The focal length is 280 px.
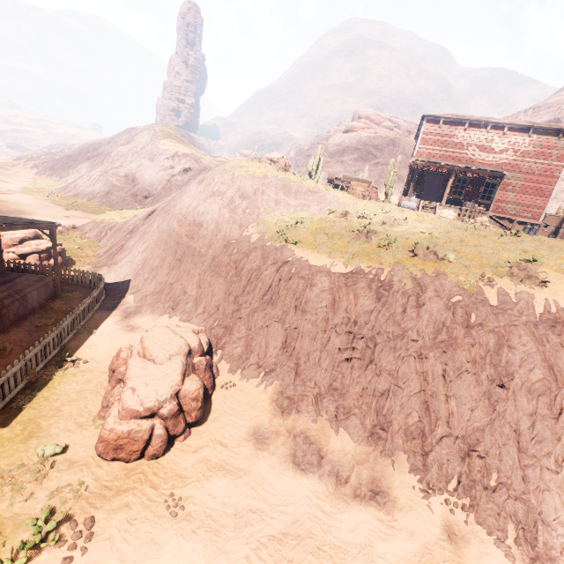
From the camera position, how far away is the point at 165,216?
757 inches

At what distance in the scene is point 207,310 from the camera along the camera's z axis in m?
13.8

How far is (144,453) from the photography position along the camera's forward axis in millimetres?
7402

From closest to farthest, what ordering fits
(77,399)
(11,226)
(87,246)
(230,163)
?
(77,399)
(11,226)
(230,163)
(87,246)

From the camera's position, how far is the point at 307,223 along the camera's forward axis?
1670 cm

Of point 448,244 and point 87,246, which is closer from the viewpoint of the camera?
point 448,244

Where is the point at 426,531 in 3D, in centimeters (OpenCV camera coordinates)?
(355, 615, 695)

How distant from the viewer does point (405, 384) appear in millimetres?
9328

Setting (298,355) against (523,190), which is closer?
(298,355)

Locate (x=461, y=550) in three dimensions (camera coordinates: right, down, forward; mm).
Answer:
(4250, 6360, 6684)

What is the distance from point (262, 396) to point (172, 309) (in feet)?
22.6

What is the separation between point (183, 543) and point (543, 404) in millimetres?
9879

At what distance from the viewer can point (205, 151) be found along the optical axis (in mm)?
71875

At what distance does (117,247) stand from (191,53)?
234 ft

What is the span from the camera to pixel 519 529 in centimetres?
699

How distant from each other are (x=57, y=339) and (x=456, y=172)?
27.3 meters

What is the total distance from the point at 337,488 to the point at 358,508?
24.8 inches

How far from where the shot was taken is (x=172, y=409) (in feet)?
24.9

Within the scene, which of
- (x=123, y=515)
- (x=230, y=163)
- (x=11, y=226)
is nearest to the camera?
(x=123, y=515)

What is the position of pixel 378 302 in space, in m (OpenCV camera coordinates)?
(3.56, 0.76, 10.41)

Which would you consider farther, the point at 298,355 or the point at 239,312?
the point at 239,312

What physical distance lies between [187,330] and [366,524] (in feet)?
26.0

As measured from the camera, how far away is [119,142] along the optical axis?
56781mm
